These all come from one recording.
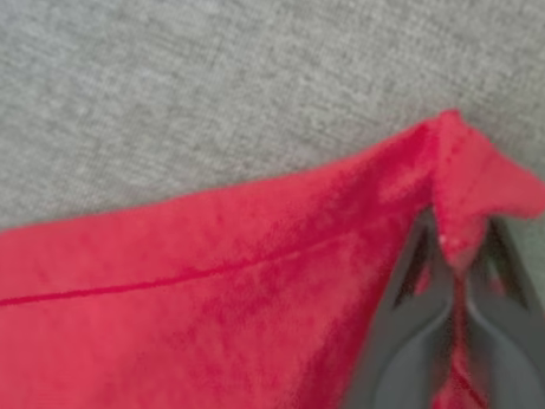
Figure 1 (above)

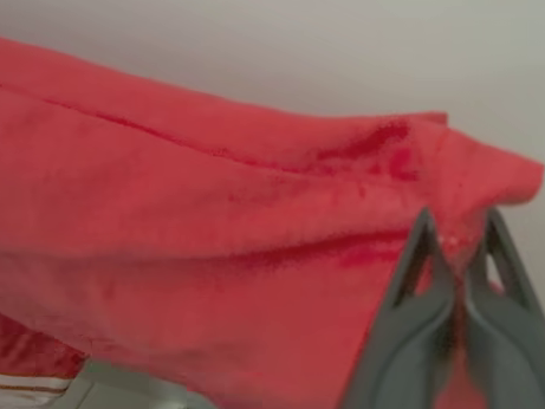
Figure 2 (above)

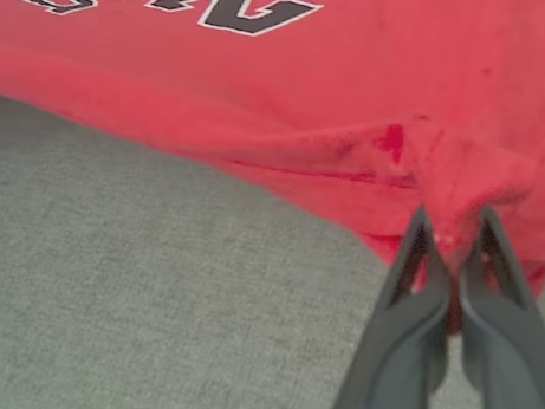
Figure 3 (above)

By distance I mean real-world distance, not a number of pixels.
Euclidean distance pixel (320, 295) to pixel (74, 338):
9.7 centimeters
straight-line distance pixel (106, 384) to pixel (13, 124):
17.6 centimeters
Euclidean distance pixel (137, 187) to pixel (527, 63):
17.5 centimeters
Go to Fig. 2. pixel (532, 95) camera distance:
17.2 centimeters
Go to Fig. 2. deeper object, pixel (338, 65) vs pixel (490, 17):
Pixel (338, 65)
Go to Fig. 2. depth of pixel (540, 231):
20.8 centimeters
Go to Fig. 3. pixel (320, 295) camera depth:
20.7 centimeters
